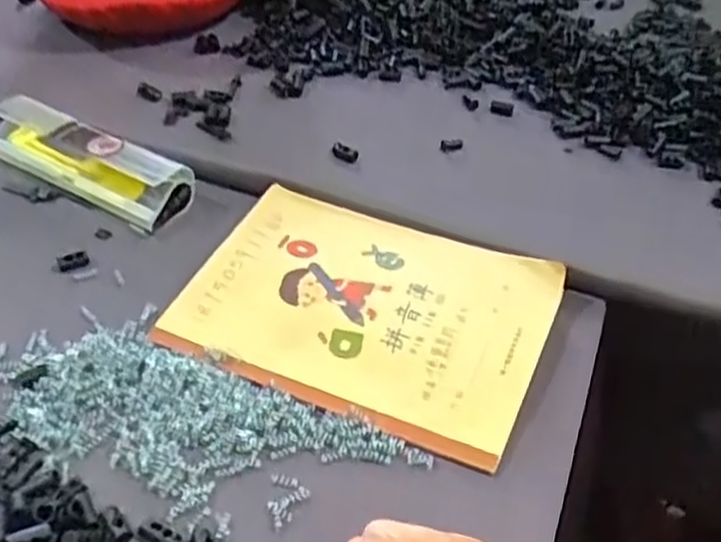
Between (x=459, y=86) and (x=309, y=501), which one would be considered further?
(x=459, y=86)

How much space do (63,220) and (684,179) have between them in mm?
445

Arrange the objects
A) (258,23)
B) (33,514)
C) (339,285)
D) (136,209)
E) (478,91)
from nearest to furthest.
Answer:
(33,514), (339,285), (136,209), (478,91), (258,23)

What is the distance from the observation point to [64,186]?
0.533m

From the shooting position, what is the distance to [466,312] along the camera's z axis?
44.3 centimetres

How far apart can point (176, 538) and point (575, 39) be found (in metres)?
0.500

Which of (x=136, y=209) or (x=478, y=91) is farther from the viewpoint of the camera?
(x=478, y=91)

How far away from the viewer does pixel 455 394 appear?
16.02 inches

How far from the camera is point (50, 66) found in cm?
62.4

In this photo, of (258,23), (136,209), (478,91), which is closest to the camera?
(136,209)

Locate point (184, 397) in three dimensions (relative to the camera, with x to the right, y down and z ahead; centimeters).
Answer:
(-9.2, 6.7, 40.4)

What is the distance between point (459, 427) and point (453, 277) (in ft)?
0.332

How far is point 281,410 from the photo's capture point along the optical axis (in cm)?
40.2

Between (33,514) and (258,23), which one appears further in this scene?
(258,23)

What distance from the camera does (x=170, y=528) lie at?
14.03 inches

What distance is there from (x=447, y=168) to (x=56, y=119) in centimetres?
28.2

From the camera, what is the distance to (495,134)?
56.7 centimetres

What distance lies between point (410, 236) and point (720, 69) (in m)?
0.296

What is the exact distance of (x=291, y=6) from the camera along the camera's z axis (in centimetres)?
69.1

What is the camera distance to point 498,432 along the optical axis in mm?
388

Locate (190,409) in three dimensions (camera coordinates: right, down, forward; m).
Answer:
(-0.087, 0.072, 0.398)

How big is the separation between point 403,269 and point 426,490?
0.463 ft

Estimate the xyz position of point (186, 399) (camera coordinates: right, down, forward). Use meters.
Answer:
(-0.091, 0.067, 0.403)
